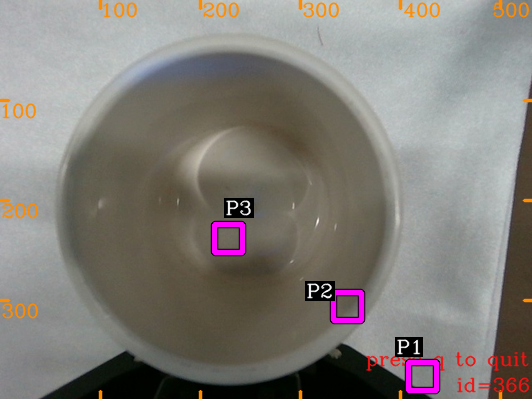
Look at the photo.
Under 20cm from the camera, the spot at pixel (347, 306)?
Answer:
Yes
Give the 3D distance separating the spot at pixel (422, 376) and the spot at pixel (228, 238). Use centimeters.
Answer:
12.7cm
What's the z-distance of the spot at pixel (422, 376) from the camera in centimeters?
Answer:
17.0cm
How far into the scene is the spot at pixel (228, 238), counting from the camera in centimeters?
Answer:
16.7cm
